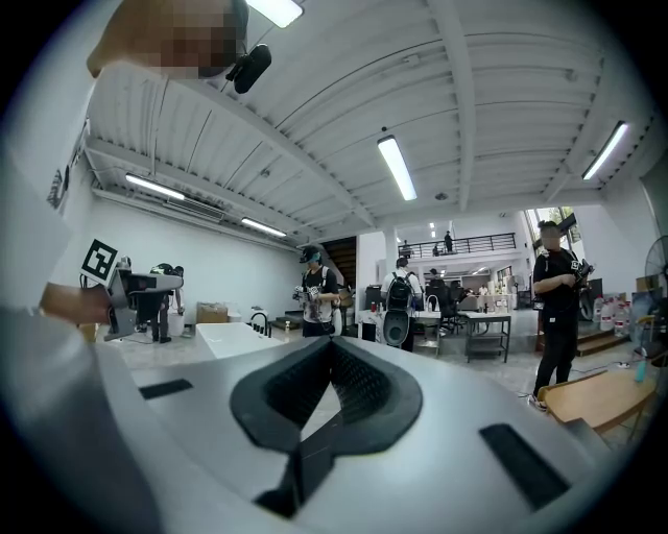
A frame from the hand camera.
the point at 319,271 or the point at 305,196 in front ... point at 319,271
relative depth the point at 266,274 wrt the point at 300,128 (m) ... 3.28
the point at 477,216 distance from viewpoint (m) ... 2.31
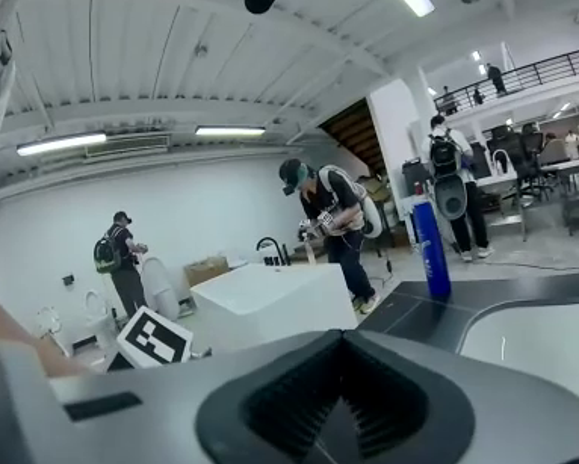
the point at 404,100 or the point at 470,271 in front ... point at 470,271
relative depth the point at 232,230 wrt the point at 235,325 (m) ... 3.38
the point at 215,265 distance from viewpoint (m) ... 3.64
